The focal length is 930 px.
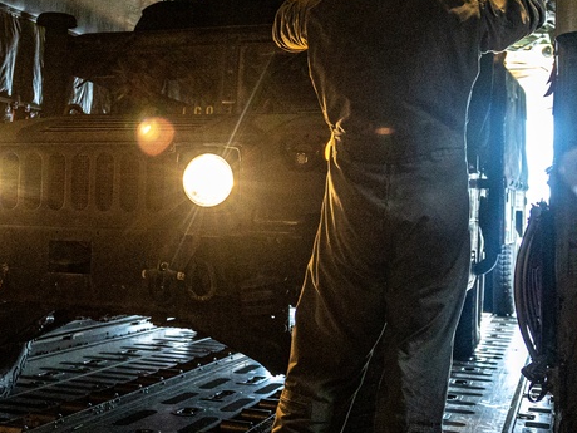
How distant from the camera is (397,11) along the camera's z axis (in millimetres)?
2520

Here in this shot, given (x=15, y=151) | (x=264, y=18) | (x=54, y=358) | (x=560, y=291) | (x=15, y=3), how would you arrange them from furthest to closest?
1. (x=15, y=3)
2. (x=54, y=358)
3. (x=264, y=18)
4. (x=15, y=151)
5. (x=560, y=291)

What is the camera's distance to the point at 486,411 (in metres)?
4.83

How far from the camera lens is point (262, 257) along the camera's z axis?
3.46 metres

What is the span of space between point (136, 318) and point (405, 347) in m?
5.20

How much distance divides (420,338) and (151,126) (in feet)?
5.61

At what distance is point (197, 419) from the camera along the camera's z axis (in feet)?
14.9

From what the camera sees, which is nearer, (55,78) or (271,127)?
(271,127)

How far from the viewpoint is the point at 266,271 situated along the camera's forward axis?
3.46 meters

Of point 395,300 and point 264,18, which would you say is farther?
point 264,18

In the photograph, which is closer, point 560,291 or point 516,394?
point 560,291

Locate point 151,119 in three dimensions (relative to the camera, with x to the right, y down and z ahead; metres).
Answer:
(-0.58, -0.41, 3.91)

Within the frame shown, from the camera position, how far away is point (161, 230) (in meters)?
3.64

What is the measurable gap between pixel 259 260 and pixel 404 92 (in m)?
1.17

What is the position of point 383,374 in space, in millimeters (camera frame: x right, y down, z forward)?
(252, 428, 2587)

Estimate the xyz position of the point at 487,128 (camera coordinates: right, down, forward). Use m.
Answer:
(1.03, -0.46, 5.05)

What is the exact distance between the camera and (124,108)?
4685 millimetres

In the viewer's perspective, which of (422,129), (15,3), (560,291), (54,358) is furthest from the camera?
(15,3)

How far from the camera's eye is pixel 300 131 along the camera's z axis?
3462 mm

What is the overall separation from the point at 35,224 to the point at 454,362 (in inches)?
131

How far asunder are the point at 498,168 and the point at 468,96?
2.91 m

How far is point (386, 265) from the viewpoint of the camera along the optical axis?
254cm

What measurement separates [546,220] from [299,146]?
2.99ft
